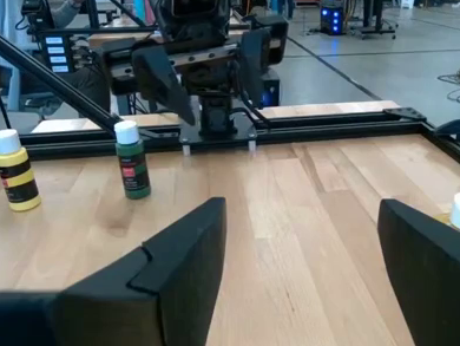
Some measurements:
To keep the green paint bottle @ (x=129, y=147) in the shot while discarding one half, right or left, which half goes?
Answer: Right.
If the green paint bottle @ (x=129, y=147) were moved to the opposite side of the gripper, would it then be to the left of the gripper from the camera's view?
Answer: No.
